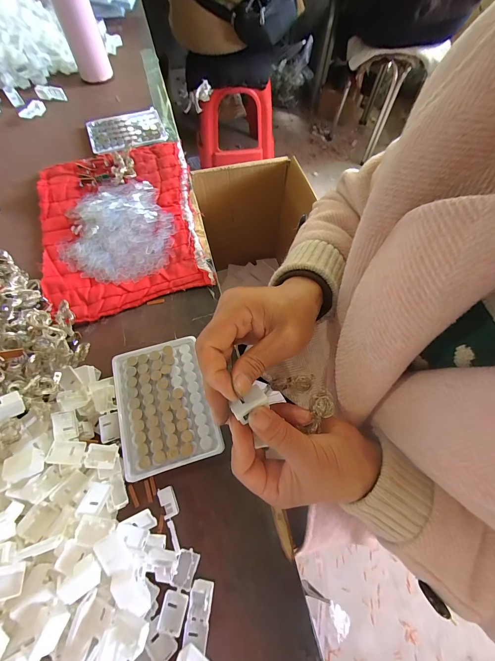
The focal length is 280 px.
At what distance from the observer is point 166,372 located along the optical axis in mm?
305

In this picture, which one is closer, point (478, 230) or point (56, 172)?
point (478, 230)

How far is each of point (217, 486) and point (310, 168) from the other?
1747 millimetres

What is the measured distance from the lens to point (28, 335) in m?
0.28

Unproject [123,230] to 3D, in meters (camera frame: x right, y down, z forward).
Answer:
(-0.177, -0.144, 0.404)

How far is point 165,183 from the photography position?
0.45 meters

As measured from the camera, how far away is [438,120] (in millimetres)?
171

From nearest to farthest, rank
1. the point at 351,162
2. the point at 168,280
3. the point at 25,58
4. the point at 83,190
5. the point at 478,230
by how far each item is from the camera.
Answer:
1. the point at 478,230
2. the point at 168,280
3. the point at 83,190
4. the point at 25,58
5. the point at 351,162

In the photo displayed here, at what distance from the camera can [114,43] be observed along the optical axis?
0.66 metres

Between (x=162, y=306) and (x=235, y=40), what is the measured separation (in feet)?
4.00

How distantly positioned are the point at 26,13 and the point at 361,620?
5.619 feet

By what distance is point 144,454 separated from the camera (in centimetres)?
27.0

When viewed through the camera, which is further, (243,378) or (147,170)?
(147,170)

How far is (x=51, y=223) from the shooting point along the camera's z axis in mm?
414

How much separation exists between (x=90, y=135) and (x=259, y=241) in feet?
2.27

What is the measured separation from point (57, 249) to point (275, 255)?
0.92m

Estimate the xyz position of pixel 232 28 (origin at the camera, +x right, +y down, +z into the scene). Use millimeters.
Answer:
(-51, -1061, 991)

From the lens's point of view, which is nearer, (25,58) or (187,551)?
(187,551)

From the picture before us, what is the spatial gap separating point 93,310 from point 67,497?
0.677 ft

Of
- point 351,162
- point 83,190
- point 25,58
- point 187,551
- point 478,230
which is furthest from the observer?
point 351,162

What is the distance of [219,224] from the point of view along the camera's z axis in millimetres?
995

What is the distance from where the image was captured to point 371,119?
5.688 feet

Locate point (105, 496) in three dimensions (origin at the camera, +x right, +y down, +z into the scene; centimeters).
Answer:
(-12.2, 14.2, 24.2)
